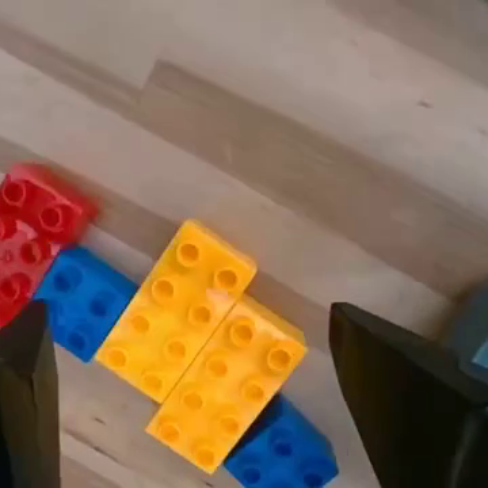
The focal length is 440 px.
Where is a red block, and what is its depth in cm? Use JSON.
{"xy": [39, 214], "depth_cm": 16.1}
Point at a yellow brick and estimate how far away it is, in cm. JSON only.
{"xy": [202, 273], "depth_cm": 15.8}
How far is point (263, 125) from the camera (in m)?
0.167
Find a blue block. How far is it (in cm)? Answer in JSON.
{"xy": [84, 290], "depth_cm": 16.5}
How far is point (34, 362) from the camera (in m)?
0.072
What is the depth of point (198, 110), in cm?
16.9
